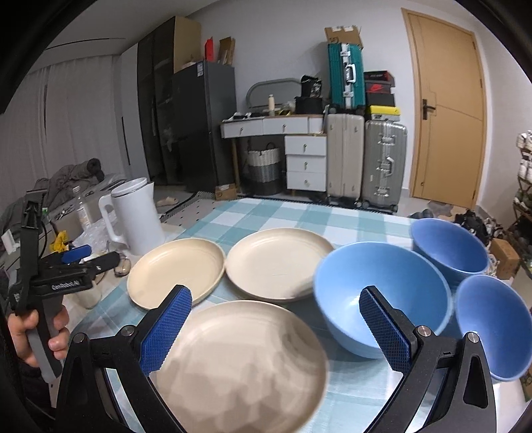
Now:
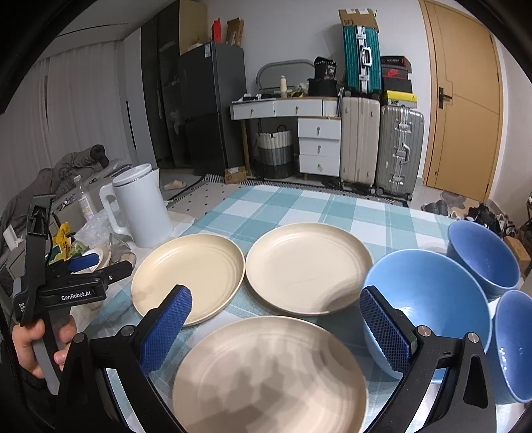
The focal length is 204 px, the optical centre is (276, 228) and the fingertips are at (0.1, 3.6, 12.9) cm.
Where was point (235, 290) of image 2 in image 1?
[214, 282]
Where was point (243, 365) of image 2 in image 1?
[219, 344]
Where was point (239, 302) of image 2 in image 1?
[220, 294]
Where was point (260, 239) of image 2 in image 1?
[240, 241]
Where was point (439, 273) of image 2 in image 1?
[397, 262]
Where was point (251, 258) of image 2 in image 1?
[231, 257]
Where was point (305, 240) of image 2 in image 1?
[281, 242]
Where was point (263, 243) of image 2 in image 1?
[243, 245]
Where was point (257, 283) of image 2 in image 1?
[235, 277]
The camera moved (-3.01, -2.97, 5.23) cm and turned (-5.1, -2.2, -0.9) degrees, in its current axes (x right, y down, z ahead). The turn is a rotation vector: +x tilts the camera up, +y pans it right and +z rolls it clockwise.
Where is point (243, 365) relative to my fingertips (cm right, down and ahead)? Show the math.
In image 1: (219, 344)
Lens distortion: too large to triangulate
Depth: about 18.8 cm
Right of the camera: about -3.6 cm
Down from the camera: about 15.3 cm
From the fingertips = (right, down, depth) - fingertips = (-3.6, 15.3, 18.8) - (0.1, 3.6, 12.9) = (-3.7, 11.7, 5.9) cm
Between the fingers? no
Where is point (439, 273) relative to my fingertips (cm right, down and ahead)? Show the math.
In image 1: (397, 262)
Lens distortion: too large to triangulate
Depth: about 20.6 cm
Right of the camera: about 22.3 cm
Down from the camera: about 6.2 cm
From the fingertips = (right, down, depth) - fingertips = (22.3, 6.2, 20.6) - (0.1, 3.6, 12.9) = (22.2, 2.6, 7.7) cm
Between the fingers? no
